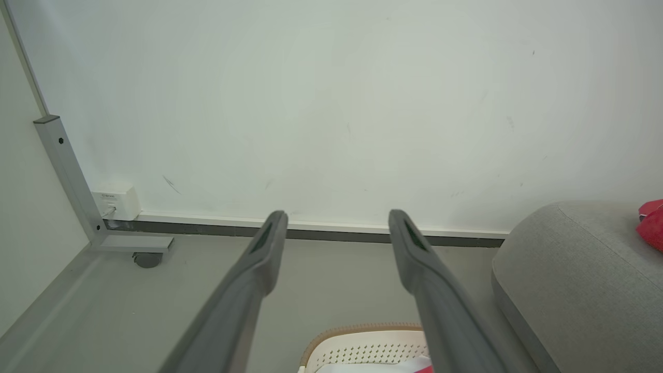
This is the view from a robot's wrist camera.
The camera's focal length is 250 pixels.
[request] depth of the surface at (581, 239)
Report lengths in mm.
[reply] 451
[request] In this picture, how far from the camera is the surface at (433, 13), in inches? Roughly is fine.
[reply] 20
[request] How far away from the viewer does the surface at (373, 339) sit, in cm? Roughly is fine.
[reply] 45
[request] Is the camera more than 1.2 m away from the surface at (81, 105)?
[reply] nope
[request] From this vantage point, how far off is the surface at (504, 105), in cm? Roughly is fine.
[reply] 63
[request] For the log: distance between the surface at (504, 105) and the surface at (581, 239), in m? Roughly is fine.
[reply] 0.36
